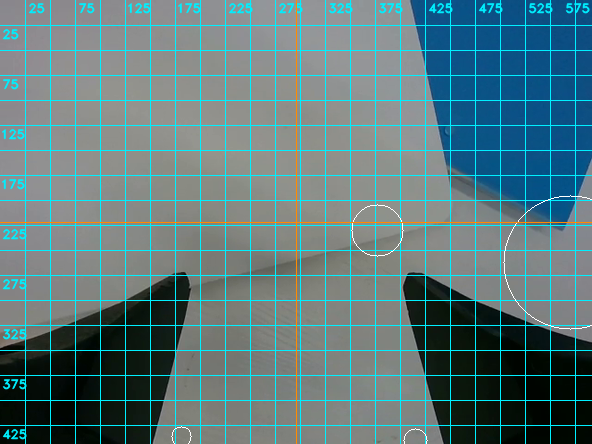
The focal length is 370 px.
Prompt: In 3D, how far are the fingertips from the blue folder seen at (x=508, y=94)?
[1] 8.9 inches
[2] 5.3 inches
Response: 1

